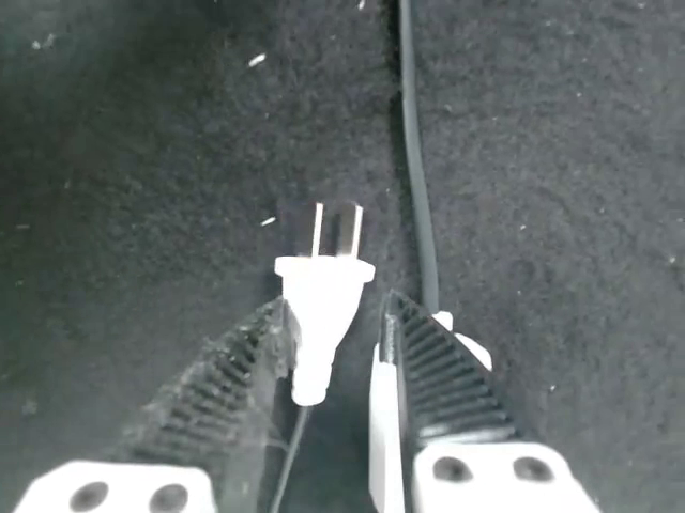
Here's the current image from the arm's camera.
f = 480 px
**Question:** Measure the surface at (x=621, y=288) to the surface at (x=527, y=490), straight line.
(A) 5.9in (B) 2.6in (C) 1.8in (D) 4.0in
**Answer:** D

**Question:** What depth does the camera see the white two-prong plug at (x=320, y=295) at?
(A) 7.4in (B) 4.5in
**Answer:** B

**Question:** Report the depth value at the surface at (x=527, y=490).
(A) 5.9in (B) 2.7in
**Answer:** B

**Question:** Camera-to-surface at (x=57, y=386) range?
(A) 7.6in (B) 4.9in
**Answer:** B

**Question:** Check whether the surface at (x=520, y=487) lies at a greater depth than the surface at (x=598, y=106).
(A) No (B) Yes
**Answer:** A

